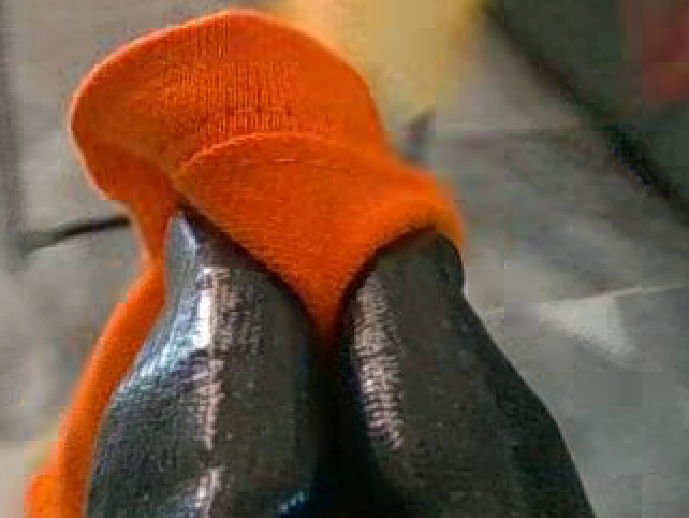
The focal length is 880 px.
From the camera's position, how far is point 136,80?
0.094m

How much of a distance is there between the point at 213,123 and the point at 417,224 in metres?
0.024

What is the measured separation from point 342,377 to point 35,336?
0.943 metres

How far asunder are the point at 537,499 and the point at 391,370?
0.043 feet

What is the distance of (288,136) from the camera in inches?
3.23

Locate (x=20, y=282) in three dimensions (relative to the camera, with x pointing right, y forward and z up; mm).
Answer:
(-371, 976, -29)

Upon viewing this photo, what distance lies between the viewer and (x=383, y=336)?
6.9cm

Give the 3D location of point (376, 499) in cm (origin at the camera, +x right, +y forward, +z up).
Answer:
(0.2, 6.4, -1.7)

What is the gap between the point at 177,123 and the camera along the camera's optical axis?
0.090 meters

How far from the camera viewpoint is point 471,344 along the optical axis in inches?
2.76

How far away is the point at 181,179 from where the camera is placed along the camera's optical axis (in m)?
0.084

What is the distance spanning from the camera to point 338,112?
0.300 ft

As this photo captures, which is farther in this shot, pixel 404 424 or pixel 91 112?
pixel 91 112

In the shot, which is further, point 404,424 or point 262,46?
point 262,46

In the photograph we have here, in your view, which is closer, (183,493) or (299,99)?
(183,493)

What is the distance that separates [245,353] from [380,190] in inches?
0.82

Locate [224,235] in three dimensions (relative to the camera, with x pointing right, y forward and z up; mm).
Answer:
(-11, 78, 2)

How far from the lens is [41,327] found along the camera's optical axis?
3.128 ft

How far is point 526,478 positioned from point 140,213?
0.054 metres

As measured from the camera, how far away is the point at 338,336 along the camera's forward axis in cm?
7.3
